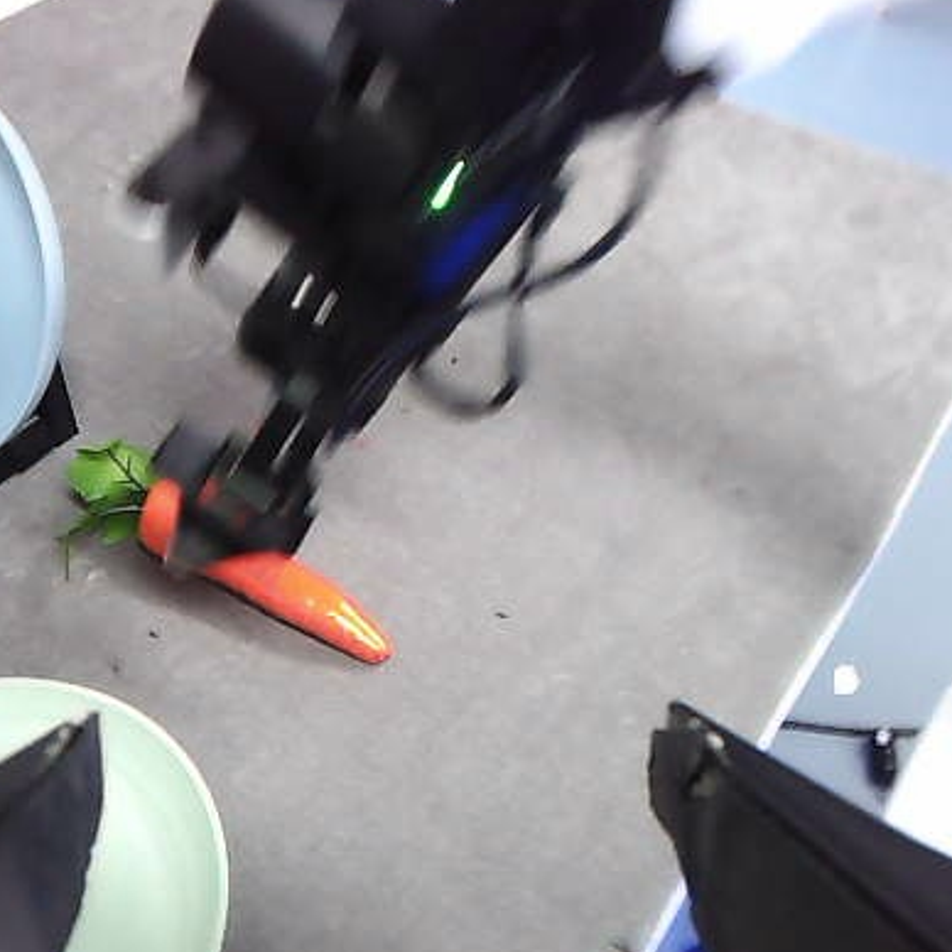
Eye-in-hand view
**Question:** Find: distance between gripper tips and the small orange-red tapered plastic carrot.
**Answer:** 15.3 inches

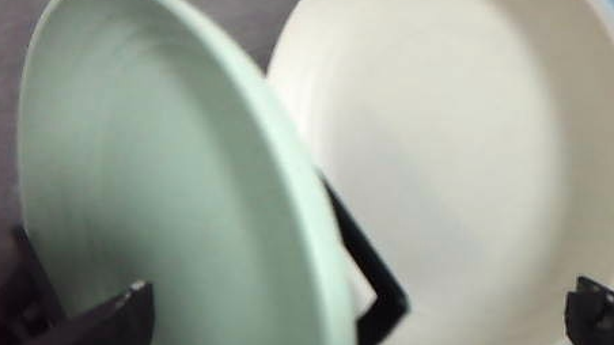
**Question:** Find: distance between gripper tips and the green plate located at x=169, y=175.
**Answer:** 4.2 inches

